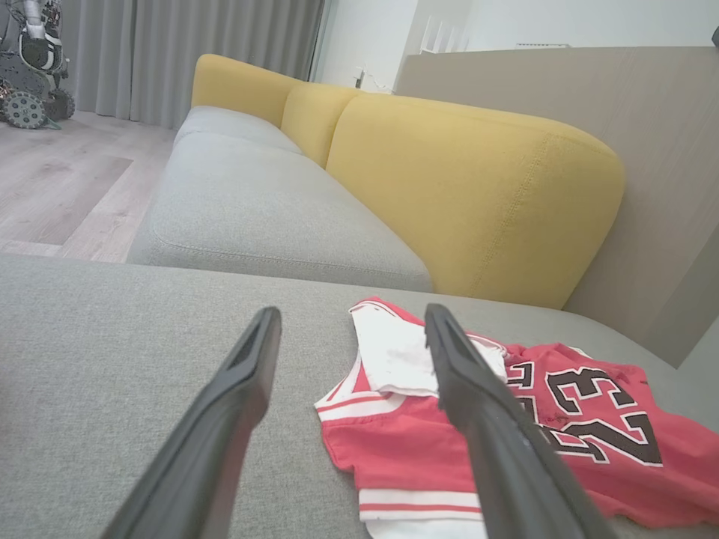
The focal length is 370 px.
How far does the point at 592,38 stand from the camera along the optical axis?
3.906 feet

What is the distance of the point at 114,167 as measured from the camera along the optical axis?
182.4 cm

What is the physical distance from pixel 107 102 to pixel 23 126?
43.31 inches

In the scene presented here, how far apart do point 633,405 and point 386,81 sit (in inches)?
76.42

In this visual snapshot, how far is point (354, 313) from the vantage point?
1.179 feet

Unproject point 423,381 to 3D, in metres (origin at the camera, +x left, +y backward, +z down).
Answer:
(-0.052, -0.295, 0.091)

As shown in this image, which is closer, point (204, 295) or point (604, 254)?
point (204, 295)

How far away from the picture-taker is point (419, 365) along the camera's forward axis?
0.309 m

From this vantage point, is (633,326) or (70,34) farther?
(70,34)

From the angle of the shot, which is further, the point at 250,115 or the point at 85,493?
the point at 250,115

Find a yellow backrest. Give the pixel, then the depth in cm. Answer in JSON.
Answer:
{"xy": [469, 194], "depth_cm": 76.3}

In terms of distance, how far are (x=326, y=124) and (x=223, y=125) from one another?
49.5cm

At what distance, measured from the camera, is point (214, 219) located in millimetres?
618

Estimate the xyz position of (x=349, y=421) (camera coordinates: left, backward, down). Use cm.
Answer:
(0.7, -24.4, 10.3)

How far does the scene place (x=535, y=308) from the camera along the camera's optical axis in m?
0.666

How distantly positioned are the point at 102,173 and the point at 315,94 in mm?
1098

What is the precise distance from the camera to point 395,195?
103.1 centimetres

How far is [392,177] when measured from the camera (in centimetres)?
106.5
